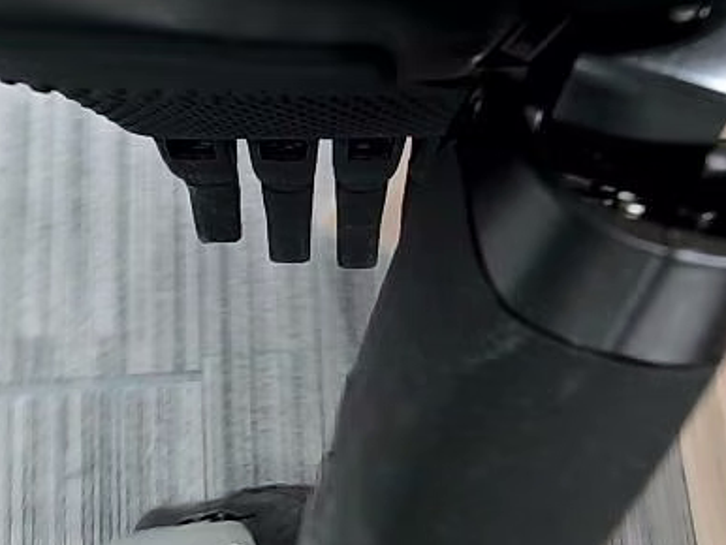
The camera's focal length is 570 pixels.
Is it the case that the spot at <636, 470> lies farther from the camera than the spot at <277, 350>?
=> No.
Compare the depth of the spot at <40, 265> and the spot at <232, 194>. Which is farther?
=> The spot at <40, 265>.
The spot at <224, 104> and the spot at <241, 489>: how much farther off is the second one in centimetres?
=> 47.9 centimetres.
